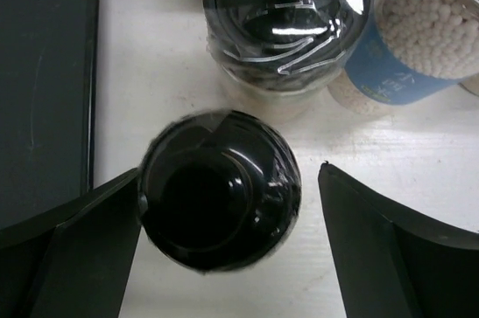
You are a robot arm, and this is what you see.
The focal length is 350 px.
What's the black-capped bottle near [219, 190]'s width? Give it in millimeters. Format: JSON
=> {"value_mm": 55}
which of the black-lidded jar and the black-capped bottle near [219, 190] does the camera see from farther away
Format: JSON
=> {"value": "black-lidded jar"}
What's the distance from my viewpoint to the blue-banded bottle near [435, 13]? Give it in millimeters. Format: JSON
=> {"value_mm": 107}
